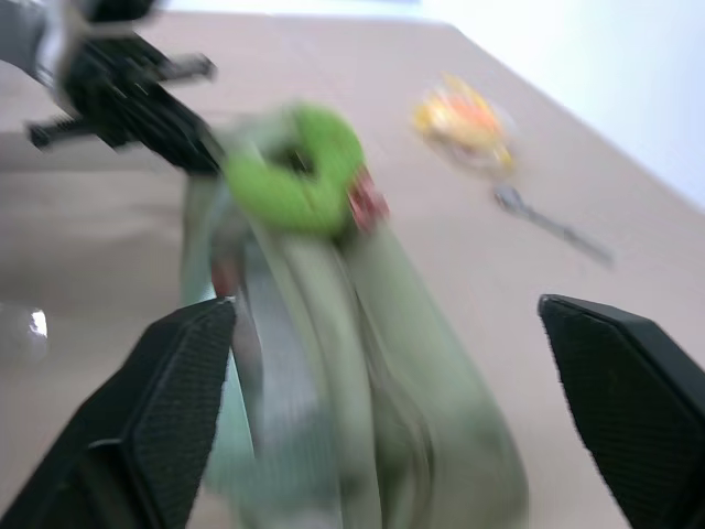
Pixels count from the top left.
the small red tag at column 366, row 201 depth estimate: 0.207 m
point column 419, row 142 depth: 0.531 m
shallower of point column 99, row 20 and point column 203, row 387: point column 203, row 387
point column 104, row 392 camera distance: 0.063 m
